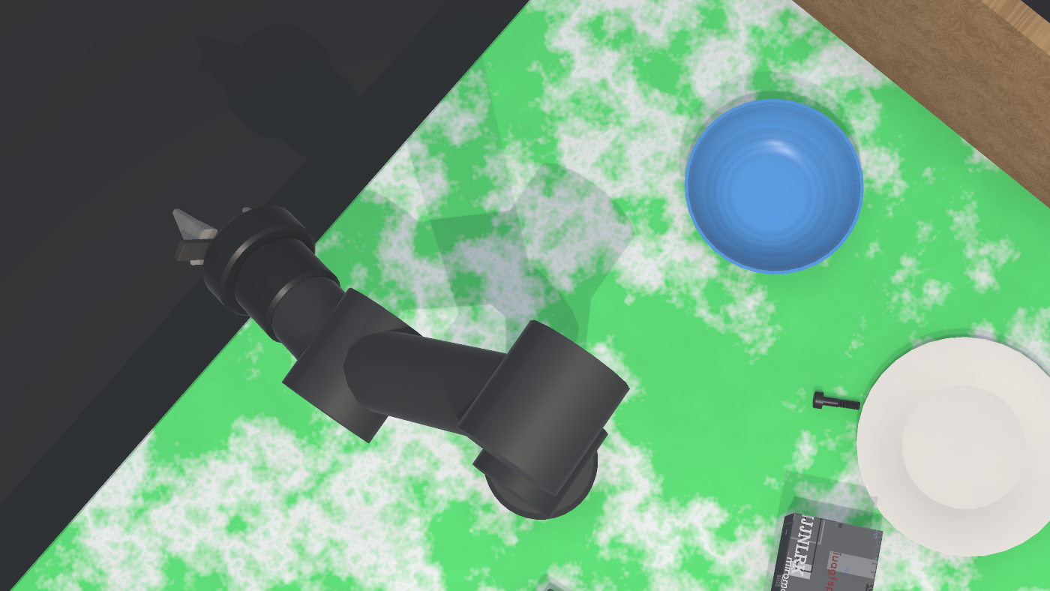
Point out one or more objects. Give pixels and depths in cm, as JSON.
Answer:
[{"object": "plate", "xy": [959, 446], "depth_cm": 183.1}]

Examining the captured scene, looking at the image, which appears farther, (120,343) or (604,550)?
(120,343)

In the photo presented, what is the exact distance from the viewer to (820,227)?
6.077 feet

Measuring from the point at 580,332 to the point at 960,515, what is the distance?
373 millimetres

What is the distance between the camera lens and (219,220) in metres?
2.63

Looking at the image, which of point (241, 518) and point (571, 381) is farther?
point (241, 518)

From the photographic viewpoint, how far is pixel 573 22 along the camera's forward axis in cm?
189.6

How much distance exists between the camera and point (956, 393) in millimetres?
1838

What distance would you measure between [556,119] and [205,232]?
458 millimetres

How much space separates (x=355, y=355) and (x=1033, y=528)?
697 millimetres

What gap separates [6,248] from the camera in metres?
2.63

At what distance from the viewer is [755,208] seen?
6.117 ft

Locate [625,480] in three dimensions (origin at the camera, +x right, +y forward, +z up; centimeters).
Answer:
(8.9, 183.3, -16.5)

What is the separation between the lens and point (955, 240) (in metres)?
1.86

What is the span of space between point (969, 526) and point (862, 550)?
0.408 feet

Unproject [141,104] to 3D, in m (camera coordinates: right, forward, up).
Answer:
(-0.495, 2.658, 0.246)

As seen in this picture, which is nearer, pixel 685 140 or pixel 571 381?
pixel 571 381

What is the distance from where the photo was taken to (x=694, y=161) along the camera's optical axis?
6.029 feet
